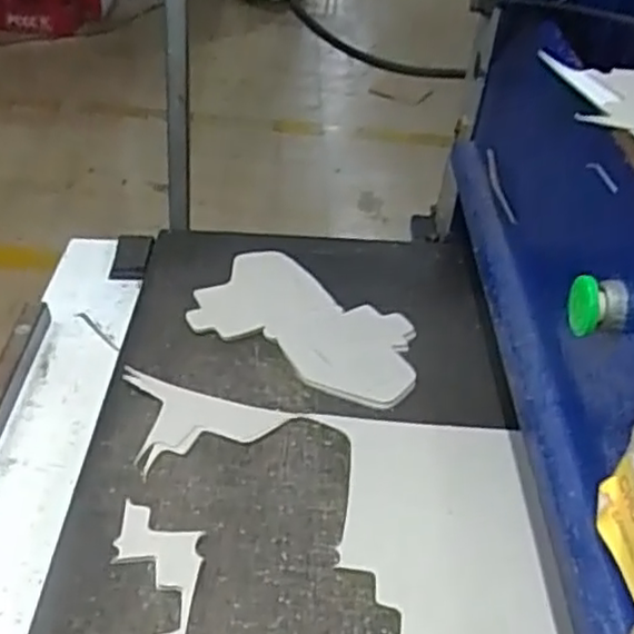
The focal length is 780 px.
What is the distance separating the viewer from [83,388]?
820mm

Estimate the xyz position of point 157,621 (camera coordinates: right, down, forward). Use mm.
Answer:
(-121, 231, 588)

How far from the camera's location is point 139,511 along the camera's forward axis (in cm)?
66.2

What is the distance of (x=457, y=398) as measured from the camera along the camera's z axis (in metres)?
0.786

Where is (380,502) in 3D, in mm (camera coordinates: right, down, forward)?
(56, 162, 682)

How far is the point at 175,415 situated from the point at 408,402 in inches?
9.13

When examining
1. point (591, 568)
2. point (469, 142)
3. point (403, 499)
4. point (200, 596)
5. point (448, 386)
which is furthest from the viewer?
point (469, 142)

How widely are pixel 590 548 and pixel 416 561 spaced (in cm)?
18.0

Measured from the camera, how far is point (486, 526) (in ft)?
2.206

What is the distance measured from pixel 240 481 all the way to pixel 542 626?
10.87 inches

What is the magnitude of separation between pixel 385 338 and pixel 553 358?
0.264m

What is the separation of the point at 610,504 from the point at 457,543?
206 mm

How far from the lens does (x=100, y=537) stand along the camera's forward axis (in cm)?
63.8

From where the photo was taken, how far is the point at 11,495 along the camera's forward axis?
707mm

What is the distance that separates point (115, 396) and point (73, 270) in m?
0.288

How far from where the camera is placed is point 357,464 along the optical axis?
0.719m

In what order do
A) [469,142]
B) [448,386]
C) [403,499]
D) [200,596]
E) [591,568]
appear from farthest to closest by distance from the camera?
1. [469,142]
2. [448,386]
3. [403,499]
4. [200,596]
5. [591,568]

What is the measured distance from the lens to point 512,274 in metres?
0.716

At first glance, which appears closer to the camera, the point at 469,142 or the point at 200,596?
the point at 200,596

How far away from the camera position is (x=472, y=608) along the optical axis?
24.22 inches

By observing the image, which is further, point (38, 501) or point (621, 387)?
point (38, 501)

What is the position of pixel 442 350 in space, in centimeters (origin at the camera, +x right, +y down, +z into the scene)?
(13.7, 3.7, 85.9)
